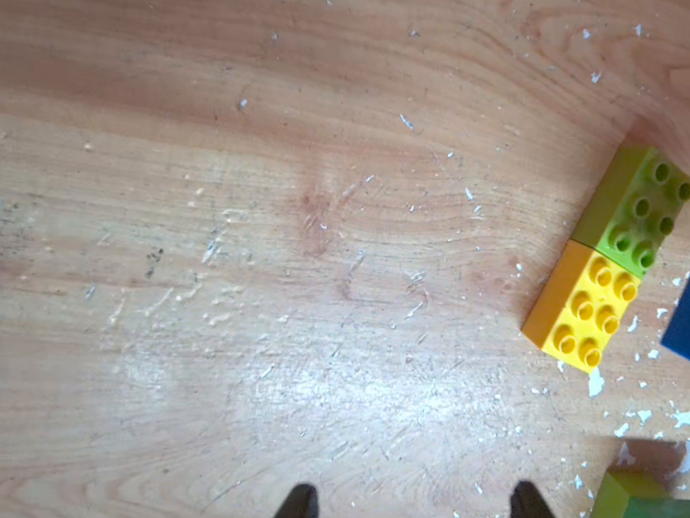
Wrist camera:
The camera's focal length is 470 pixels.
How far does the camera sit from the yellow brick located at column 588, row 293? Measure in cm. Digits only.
20.8
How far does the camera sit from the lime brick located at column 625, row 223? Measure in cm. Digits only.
20.6
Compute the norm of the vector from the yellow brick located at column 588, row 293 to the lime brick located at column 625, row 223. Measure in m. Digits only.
0.033
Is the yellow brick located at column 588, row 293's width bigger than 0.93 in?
yes
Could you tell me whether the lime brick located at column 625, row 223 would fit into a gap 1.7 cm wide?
no
